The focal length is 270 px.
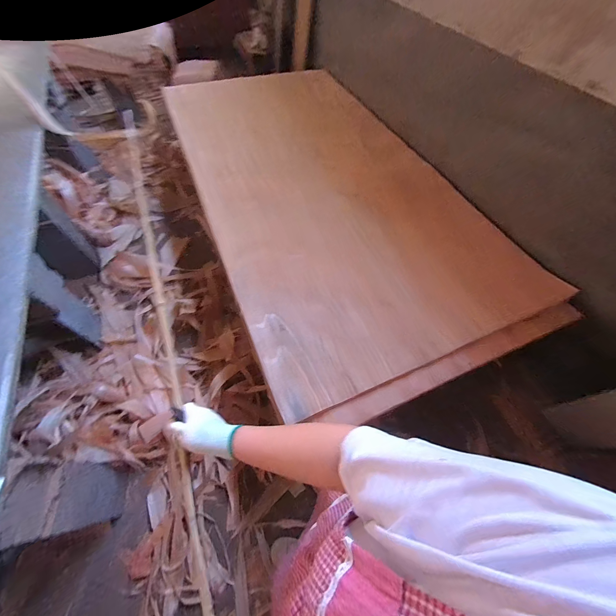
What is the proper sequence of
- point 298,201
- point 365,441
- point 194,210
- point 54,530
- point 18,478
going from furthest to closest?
point 194,210 > point 298,201 > point 54,530 > point 18,478 > point 365,441

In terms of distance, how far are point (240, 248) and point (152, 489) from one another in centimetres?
111.9

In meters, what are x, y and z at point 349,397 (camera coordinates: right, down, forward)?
(0.138, 0.301, 0.897)

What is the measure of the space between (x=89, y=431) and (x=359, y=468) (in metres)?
1.188

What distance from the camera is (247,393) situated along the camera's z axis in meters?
1.284

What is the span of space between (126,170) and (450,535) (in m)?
2.891

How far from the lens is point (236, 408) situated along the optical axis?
4.152 feet

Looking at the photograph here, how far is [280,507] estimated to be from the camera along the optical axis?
1185 mm

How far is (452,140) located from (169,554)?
2.425m

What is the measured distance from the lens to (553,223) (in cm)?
117.7

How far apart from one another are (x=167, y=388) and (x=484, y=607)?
55.90 inches

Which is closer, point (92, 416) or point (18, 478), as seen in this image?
point (18, 478)

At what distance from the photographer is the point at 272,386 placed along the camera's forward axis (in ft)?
2.981

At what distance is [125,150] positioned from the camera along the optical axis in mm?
2184

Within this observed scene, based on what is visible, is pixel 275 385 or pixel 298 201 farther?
pixel 298 201

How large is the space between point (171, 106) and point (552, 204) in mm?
2357

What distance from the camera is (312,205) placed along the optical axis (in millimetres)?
1472

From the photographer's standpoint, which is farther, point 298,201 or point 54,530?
point 298,201

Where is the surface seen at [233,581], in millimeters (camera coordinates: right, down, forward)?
(-294, 1077, 1056)

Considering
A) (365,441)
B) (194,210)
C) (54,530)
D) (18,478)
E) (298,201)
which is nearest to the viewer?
(365,441)

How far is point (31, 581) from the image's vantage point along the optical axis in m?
1.075

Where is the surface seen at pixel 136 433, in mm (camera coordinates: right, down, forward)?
(-718, 526, 1121)

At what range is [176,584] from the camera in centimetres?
105.0
